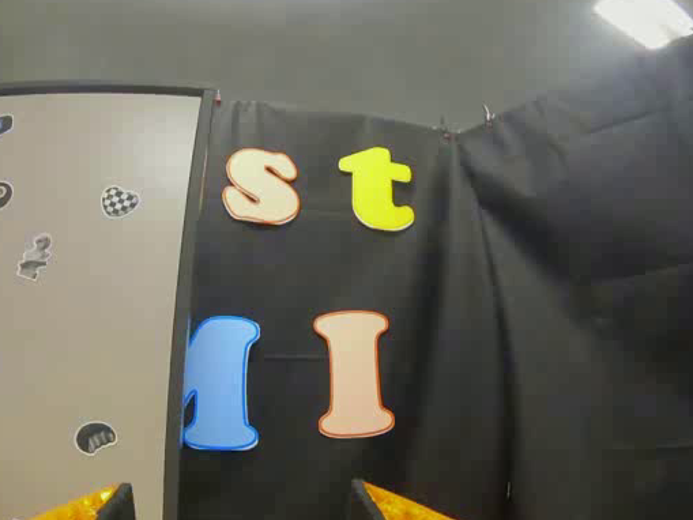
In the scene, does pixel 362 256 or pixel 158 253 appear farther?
pixel 362 256

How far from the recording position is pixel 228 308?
3.145ft

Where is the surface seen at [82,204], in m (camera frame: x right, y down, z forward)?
(-0.313, -0.087, 0.470)

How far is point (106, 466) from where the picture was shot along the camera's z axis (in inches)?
15.22

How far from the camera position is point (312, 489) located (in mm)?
859

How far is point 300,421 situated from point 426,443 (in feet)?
0.985

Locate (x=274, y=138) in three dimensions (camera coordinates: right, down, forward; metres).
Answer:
(-0.176, -0.373, 1.132)

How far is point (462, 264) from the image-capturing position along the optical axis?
107.9 centimetres

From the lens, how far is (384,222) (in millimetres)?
1120

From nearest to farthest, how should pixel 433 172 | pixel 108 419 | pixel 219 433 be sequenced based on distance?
1. pixel 108 419
2. pixel 219 433
3. pixel 433 172

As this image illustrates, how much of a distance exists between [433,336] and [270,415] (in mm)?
432

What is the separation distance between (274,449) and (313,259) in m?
0.504

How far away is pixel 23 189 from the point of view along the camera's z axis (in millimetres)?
448

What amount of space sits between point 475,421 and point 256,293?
0.599 metres

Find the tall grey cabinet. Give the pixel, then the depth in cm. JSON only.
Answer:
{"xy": [52, 351], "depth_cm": 40.6}

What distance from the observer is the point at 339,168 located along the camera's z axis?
1140 mm

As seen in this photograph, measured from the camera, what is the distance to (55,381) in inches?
15.63

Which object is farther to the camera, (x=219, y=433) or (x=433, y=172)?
(x=433, y=172)
